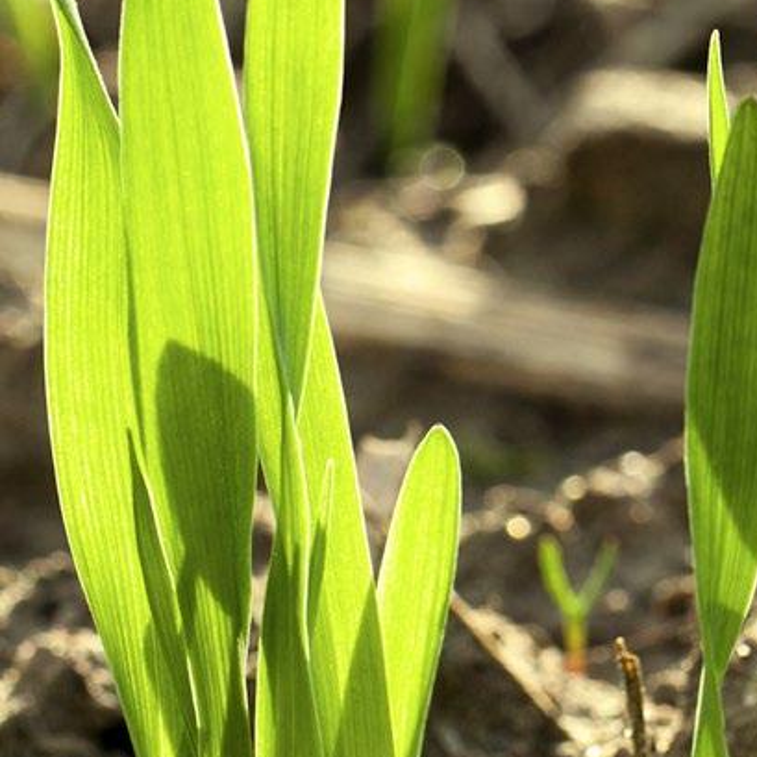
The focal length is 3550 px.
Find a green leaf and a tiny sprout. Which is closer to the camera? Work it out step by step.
Green leaf: pixel (198, 391), depth: about 24.9 cm
Tiny sprout: pixel (574, 596), depth: about 34.6 cm
Comparison: 24.9 < 34.6
Closer to the camera: green leaf
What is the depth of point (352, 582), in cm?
25.7
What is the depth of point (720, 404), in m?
0.245
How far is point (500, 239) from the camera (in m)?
0.464
